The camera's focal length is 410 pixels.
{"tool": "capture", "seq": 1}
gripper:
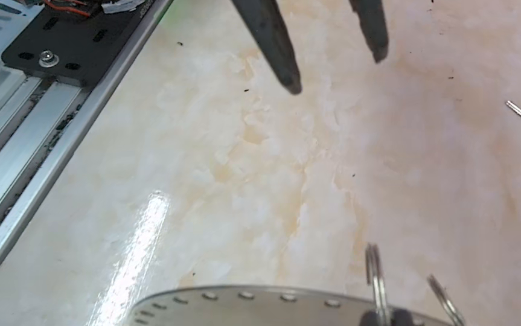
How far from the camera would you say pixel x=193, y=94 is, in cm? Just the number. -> 36.7
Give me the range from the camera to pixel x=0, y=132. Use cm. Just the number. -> 36.0
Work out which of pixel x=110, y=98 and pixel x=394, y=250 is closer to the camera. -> pixel x=394, y=250
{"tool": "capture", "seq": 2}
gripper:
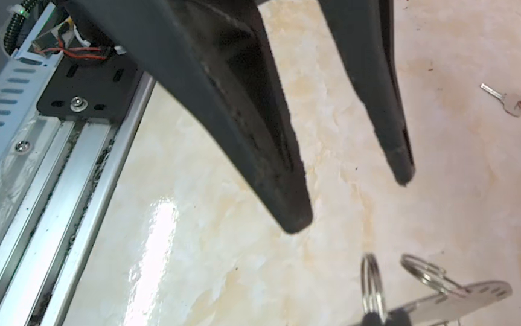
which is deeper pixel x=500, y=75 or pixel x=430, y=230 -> pixel x=500, y=75
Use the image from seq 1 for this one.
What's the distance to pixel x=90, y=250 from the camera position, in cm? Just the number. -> 31.2
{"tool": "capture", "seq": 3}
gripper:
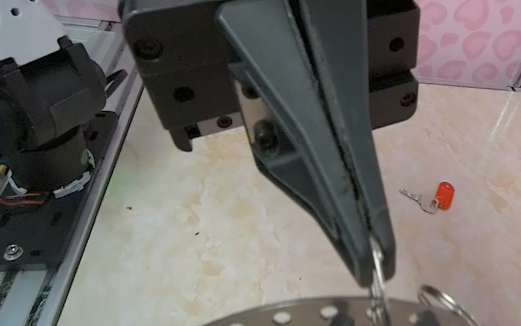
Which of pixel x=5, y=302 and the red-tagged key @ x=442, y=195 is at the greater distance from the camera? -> red-tagged key @ x=442, y=195
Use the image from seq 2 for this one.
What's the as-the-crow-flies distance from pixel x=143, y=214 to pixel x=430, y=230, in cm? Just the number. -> 24.0
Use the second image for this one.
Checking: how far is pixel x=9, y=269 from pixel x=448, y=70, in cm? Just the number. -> 41.7
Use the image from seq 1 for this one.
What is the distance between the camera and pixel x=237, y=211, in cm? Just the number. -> 31.7
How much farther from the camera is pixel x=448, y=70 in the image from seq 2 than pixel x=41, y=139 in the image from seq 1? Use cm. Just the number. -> 6.3
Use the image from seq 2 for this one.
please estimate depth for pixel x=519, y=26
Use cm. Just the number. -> 43.6
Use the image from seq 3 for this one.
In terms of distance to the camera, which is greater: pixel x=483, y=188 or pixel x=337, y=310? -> pixel x=483, y=188
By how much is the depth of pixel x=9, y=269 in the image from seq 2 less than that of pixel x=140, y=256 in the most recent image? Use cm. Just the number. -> 8.1
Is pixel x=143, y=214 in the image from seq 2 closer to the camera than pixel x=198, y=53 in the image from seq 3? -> No
